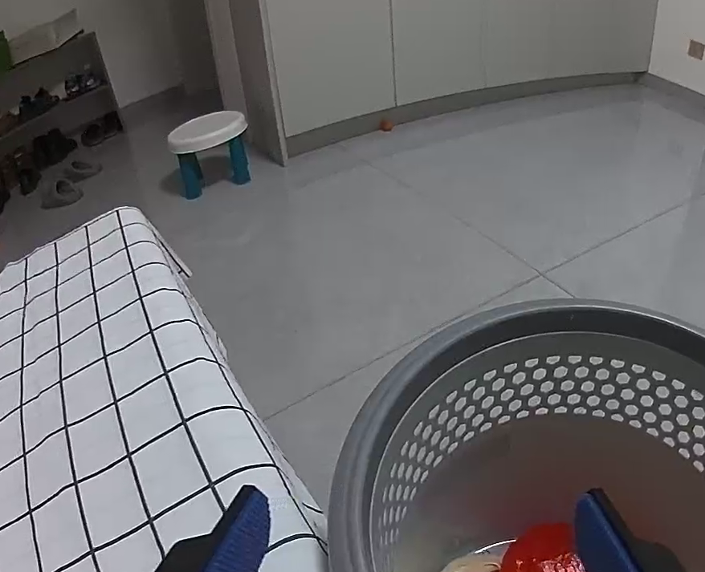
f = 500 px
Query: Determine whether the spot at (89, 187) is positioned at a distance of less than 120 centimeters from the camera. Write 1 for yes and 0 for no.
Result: 0
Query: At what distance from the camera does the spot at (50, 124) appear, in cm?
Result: approximately 225.3 centimeters
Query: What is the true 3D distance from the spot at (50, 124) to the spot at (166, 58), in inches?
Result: approximately 29.2 inches
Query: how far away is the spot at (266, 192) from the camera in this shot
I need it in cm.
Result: approximately 145.2 centimeters
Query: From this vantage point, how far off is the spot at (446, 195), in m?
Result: approximately 1.304 meters
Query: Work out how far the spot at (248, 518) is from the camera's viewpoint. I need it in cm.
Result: approximately 9.2 centimeters
